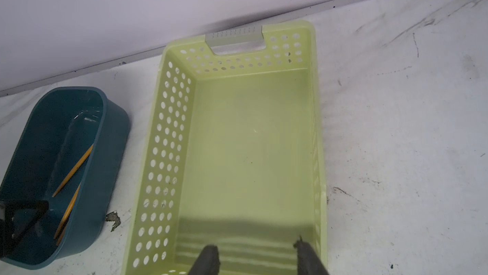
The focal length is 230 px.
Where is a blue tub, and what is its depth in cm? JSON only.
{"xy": [74, 120], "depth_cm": 43.9}
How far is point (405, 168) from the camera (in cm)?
27.7
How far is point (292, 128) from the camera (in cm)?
32.5
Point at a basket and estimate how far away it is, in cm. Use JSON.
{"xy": [231, 189], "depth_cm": 32.2}
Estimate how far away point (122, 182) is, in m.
0.38
